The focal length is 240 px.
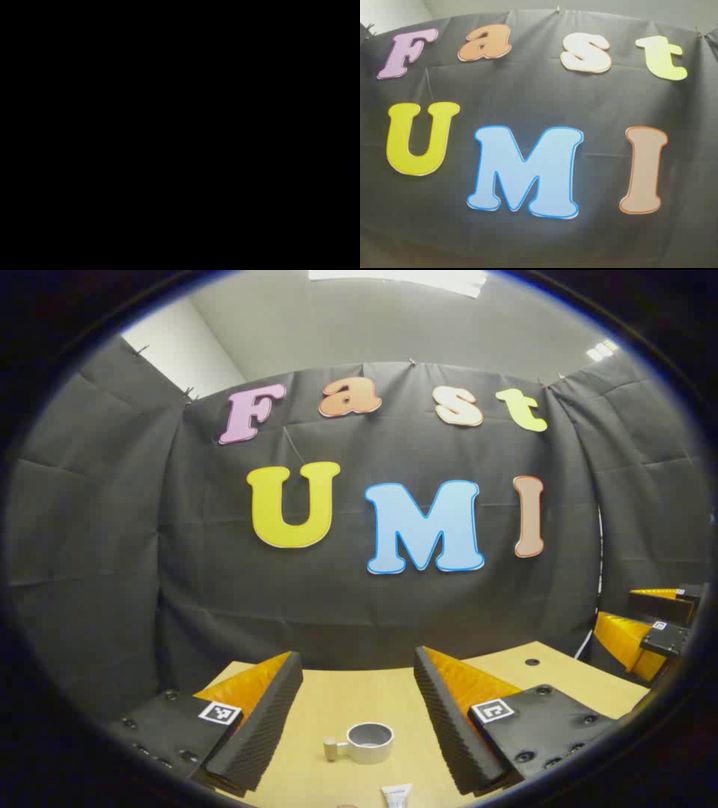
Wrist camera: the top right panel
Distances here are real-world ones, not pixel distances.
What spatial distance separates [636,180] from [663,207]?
0.136 meters

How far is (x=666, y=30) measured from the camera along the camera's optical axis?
0.872 m

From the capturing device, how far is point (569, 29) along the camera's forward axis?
2.841 ft

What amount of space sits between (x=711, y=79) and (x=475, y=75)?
3.059ft

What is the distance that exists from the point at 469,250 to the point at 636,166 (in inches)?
23.52

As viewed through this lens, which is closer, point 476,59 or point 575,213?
point 575,213

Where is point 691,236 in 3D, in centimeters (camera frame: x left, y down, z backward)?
(-51.0, 35.4, -57.5)

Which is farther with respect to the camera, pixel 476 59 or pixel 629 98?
pixel 476 59

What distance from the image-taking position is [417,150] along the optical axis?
0.715m

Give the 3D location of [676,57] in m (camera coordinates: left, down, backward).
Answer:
(-0.559, -0.391, -0.810)

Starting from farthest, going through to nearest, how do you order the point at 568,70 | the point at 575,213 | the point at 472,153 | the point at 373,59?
1. the point at 373,59
2. the point at 568,70
3. the point at 472,153
4. the point at 575,213

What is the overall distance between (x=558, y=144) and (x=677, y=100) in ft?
1.587

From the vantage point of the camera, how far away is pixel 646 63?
791mm

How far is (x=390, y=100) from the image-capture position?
78.2cm

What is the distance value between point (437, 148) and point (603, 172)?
1.754 ft

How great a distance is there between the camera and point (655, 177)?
65.3 cm

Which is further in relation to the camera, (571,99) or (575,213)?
(571,99)

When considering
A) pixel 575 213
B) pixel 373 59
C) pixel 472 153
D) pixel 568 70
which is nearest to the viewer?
pixel 575 213

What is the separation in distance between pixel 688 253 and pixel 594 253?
0.336 metres

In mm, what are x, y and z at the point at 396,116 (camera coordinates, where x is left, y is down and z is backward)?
(529, -98, -752)

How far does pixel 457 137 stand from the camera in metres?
0.719

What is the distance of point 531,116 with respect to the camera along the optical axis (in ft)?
2.401

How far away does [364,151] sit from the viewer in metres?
0.713
